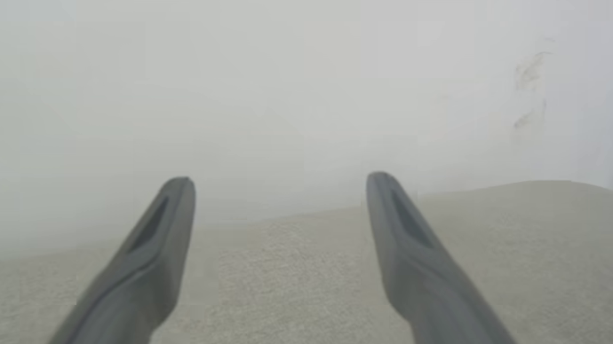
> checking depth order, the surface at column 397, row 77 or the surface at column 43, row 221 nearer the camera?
the surface at column 43, row 221
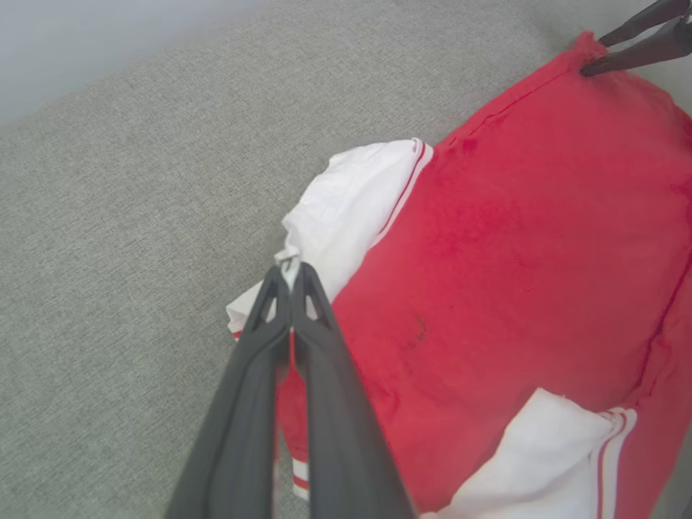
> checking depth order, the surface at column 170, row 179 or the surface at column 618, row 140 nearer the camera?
the surface at column 170, row 179
